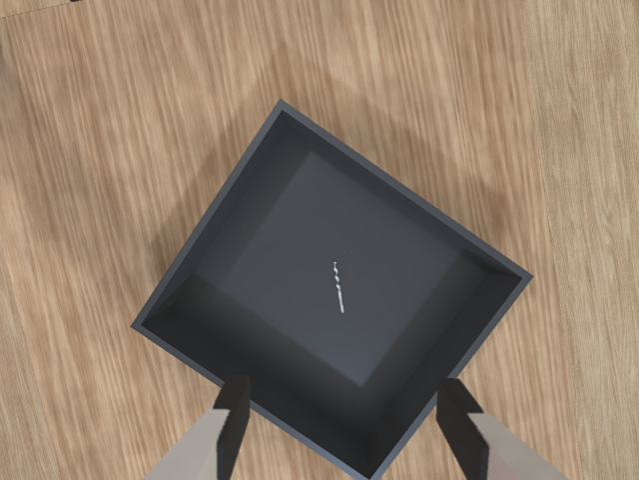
depth of the bin at 288,300
Use cm. Number only. 39.5
depth of the spot at pixel 537,208
Use cm. Number only. 38.2
depth of the spot at pixel 143,389
Use cm. Number only. 41.1
depth of the spot at pixel 176,422
Use cm. Number only. 41.3
depth of the spot at pixel 132,271
Use cm. Number only. 40.1
depth of the spot at pixel 566,157
Use cm. Number only. 108.5
